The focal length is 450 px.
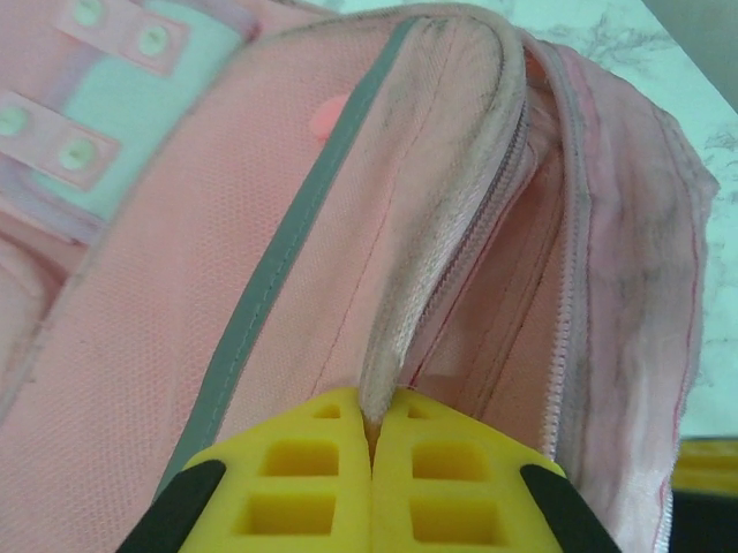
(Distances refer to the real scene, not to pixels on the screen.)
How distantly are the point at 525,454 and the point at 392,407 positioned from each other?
24 millimetres

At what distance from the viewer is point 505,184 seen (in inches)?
3.68

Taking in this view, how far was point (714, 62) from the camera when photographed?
1.495ft

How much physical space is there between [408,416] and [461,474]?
13mm

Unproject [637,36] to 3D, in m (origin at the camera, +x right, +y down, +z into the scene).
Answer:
(0.261, -0.230, 0.432)

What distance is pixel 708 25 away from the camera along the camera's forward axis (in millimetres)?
451

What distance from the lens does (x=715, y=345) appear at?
1.079 ft

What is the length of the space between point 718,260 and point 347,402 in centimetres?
39.5

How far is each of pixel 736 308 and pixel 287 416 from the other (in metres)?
0.398

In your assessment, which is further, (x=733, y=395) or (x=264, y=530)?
(x=733, y=395)

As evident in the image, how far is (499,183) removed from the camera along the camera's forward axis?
0.093 m

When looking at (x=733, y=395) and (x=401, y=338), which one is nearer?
(x=401, y=338)

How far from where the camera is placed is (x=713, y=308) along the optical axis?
34.0 centimetres

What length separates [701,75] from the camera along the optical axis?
42.9cm

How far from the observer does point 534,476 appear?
2.39 inches

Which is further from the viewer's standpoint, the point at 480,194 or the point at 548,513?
the point at 480,194

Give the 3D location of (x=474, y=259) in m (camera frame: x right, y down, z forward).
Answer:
(0.022, -0.003, 0.092)

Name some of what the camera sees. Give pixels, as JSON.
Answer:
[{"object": "grey trim band", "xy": [278, 278]}]
